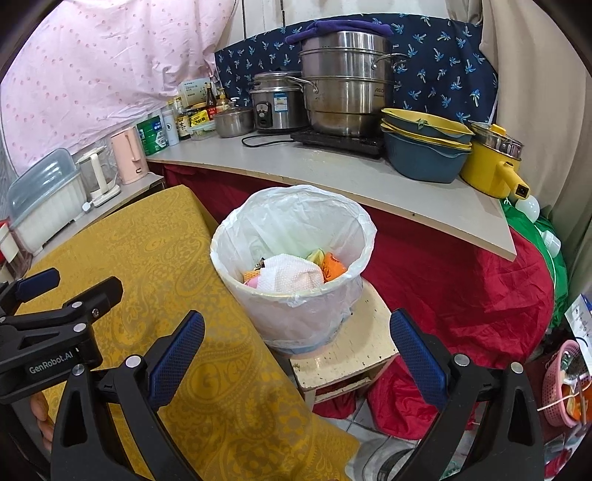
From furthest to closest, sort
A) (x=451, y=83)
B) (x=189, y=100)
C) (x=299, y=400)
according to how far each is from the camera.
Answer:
(x=189, y=100) → (x=451, y=83) → (x=299, y=400)

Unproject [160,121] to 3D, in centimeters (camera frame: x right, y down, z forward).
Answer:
(-67.6, -62.5, 84.7)

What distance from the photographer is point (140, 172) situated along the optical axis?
799mm

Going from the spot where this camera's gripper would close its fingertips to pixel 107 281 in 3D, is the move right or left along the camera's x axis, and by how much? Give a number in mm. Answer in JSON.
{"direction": "left", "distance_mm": 124}

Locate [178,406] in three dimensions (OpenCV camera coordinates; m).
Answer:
(-0.121, 0.160, 0.168)

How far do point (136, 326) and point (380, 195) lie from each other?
0.45 metres

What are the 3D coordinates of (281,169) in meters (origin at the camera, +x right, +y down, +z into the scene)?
(-0.037, -0.185, 0.512)

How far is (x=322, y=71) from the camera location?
0.47 meters

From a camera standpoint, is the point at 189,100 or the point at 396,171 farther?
the point at 189,100

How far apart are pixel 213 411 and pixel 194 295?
0.16m

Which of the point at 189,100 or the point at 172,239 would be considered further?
the point at 189,100

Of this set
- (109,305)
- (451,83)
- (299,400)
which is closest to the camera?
(109,305)

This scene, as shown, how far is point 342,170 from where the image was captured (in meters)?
0.49

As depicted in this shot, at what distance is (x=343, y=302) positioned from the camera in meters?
0.30

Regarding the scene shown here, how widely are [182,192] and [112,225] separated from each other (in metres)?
0.22

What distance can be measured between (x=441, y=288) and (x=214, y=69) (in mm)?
1584

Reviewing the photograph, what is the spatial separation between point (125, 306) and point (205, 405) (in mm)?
201

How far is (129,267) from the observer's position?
0.33 meters

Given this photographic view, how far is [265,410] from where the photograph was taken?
6.80 inches

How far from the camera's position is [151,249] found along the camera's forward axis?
366 millimetres

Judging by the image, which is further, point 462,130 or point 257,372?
point 462,130

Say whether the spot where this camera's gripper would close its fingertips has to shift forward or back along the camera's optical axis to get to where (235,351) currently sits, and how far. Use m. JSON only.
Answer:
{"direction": "forward", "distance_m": 0.091}

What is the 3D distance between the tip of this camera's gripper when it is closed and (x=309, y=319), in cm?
16.5

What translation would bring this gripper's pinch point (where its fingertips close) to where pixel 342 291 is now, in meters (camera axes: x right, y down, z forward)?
(0.053, 0.015, 0.144)

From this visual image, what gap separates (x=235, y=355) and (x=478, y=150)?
629 millimetres

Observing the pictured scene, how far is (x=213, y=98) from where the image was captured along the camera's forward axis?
3.341 feet

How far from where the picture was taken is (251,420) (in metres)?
0.16
